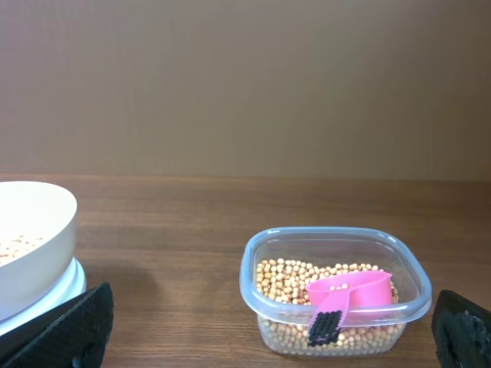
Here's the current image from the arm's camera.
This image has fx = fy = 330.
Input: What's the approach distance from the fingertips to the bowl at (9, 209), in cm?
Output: roughly 23.0 cm
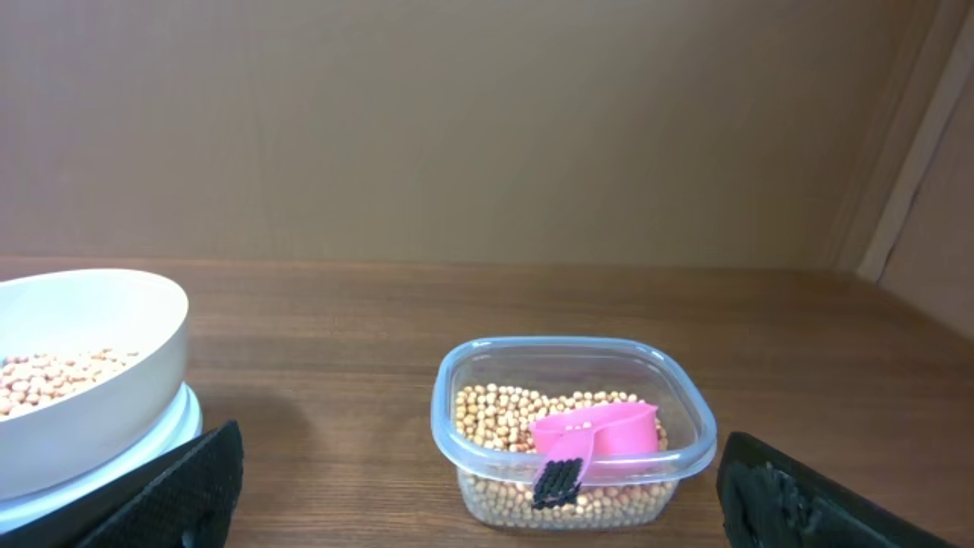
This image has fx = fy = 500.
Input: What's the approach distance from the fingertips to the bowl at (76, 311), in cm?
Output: roughly 22.9 cm
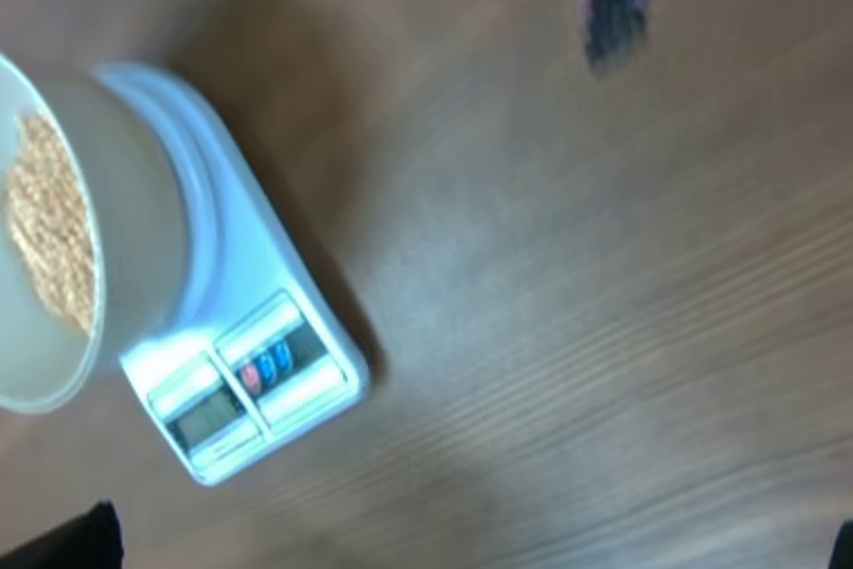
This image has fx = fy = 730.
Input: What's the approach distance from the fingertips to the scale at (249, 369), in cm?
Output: roughly 25.8 cm
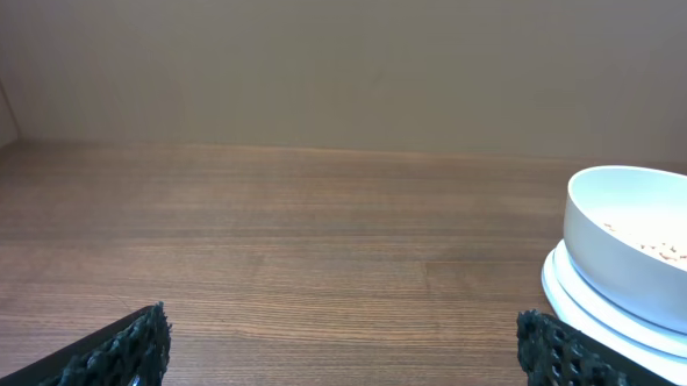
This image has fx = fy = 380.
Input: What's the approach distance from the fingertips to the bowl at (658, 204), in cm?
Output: roughly 24.0 cm
